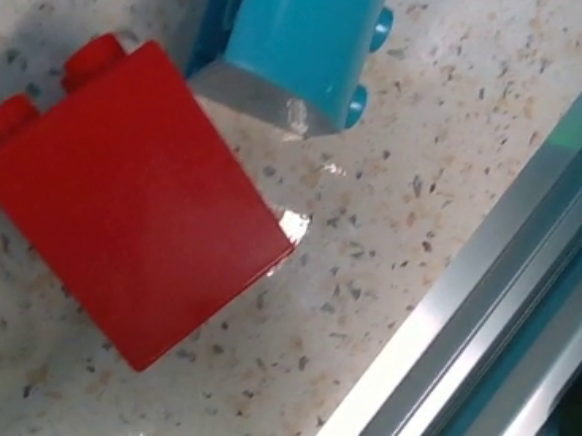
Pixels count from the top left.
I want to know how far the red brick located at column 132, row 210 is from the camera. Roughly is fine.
9 centimetres.
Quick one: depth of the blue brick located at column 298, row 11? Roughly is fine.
10 centimetres.
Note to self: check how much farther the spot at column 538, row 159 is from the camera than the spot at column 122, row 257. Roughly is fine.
7 centimetres.
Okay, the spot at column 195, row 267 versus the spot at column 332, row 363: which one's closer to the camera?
The spot at column 195, row 267.
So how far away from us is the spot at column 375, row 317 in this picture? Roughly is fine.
14 centimetres.
